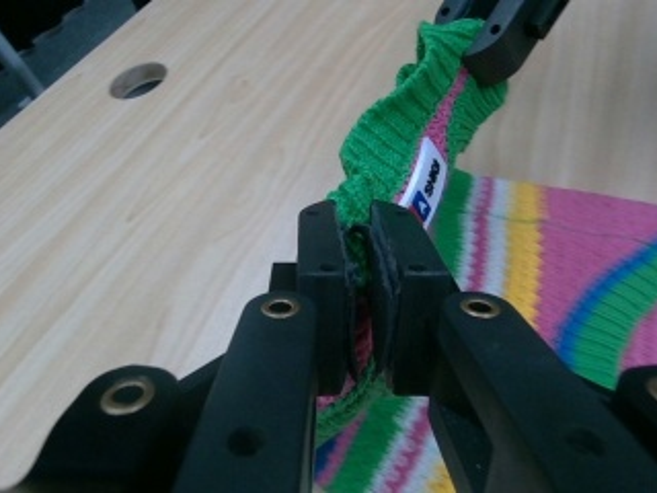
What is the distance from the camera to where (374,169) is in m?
0.14

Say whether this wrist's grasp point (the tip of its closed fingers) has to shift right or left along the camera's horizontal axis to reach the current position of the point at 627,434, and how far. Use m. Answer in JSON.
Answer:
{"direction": "right", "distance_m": 0.024}

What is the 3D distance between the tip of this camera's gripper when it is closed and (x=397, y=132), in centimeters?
5.4

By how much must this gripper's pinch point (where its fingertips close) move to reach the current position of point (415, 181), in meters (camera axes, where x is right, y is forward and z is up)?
(0.019, 0.024, 0.026)

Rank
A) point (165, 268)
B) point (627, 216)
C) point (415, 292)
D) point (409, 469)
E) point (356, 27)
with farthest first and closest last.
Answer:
point (356, 27) → point (165, 268) → point (627, 216) → point (409, 469) → point (415, 292)

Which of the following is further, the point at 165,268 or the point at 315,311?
the point at 165,268

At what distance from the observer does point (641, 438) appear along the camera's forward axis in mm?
54

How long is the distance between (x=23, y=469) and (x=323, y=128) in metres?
0.24

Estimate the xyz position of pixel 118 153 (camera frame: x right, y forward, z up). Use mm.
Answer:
(-145, 302, 65)

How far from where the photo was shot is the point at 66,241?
260mm

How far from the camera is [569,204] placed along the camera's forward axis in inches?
8.47

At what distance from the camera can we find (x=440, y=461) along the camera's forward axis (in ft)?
0.53

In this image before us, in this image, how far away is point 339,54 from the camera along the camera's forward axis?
0.34 m

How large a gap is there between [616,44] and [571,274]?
19.4cm

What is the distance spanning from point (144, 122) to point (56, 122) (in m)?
0.08

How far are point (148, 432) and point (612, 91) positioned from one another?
1.018 ft

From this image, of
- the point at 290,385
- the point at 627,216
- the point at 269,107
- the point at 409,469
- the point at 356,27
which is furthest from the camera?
the point at 356,27

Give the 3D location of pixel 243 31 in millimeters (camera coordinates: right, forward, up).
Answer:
(-72, 373, 182)

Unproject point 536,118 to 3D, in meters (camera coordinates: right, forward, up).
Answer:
(0.123, 0.263, 0.076)

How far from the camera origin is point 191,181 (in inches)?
10.80

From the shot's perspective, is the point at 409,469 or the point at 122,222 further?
the point at 122,222

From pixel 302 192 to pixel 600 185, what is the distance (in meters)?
0.16

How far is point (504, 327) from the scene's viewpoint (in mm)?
67

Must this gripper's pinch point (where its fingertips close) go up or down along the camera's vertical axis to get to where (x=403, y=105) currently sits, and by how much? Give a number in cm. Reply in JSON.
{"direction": "up", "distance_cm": 5.1}

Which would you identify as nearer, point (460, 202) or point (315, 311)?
point (315, 311)

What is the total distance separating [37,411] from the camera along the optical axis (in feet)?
0.65
